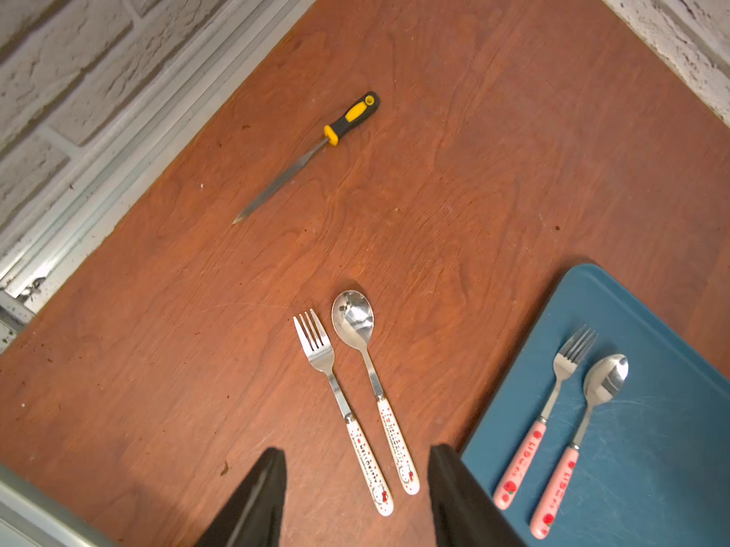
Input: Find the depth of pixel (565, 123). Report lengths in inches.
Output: Looks like 13.9 in.
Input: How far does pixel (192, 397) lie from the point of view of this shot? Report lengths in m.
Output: 0.255 m.
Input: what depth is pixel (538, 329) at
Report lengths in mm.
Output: I'd estimate 311 mm.
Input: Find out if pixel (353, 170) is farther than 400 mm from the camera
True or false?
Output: False.
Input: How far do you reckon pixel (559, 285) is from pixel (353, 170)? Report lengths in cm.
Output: About 23.6 cm, straight-line.
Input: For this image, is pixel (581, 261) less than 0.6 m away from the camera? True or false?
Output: True.
